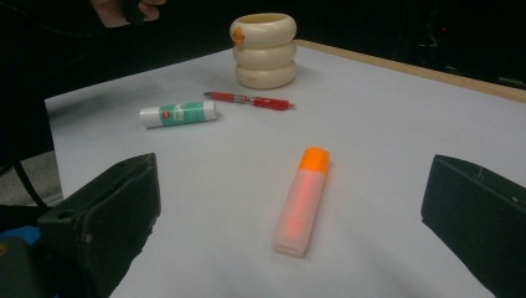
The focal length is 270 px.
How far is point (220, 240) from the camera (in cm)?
20.9
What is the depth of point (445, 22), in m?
1.697
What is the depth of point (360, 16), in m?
1.460
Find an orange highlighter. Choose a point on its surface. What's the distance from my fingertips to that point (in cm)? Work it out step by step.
Where the fingertips would meet: pixel (284, 164), depth ≈ 11.2 cm
Orange highlighter: pixel (302, 200), depth ≈ 21.7 cm
Forward = object depth - fingertip depth = 21.7 - 11.2 = 10.5 cm
Right of the fingertips ≈ 2.3 cm
Down from the fingertips ≈ 3.5 cm
Total distance = √(forward² + right² + down²) = √(10.5² + 2.3² + 3.5²) = 11.3 cm
